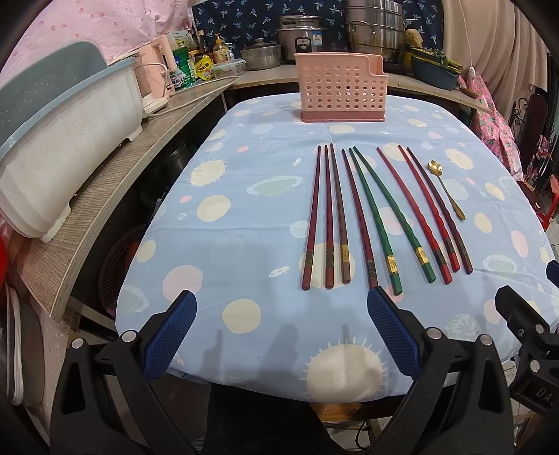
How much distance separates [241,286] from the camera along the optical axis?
0.197 m

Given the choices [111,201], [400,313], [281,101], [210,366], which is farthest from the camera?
[281,101]

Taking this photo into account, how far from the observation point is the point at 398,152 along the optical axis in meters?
0.304

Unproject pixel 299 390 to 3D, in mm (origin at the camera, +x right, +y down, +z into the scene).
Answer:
(15, 128, 132)

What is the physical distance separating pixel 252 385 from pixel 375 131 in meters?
0.425

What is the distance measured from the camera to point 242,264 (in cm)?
21.3

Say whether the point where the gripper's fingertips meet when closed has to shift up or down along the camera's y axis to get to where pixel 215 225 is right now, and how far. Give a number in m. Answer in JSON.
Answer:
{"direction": "up", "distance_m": 0.036}

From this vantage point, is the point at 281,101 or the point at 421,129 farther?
the point at 281,101

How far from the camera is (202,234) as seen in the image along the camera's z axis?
24.5 centimetres

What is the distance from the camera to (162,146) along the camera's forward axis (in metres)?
0.328

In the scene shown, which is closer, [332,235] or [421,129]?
[332,235]

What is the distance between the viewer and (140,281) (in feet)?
0.693

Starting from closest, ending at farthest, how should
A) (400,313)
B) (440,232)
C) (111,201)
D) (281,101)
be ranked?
(400,313) → (440,232) → (111,201) → (281,101)

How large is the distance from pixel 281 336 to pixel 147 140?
15.81 inches

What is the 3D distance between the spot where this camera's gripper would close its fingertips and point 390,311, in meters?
0.069

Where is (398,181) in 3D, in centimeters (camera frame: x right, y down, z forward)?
(16.1, -6.2, 25.7)

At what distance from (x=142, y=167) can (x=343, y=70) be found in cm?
39.2

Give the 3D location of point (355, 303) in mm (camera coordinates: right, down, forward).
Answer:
(66, 67, 171)

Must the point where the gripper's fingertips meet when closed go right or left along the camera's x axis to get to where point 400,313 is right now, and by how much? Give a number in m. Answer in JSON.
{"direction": "right", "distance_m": 0.054}

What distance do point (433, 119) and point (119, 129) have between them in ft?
2.336

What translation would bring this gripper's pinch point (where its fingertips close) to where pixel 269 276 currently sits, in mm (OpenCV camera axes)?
(-10, 12, 70)

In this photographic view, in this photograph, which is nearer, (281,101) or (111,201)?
(111,201)

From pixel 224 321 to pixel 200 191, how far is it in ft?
0.641

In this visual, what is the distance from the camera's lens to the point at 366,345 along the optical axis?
0.478 ft

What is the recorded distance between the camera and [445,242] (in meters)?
0.189

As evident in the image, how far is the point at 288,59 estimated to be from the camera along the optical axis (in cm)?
77.1

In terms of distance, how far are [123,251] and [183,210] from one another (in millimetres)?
412
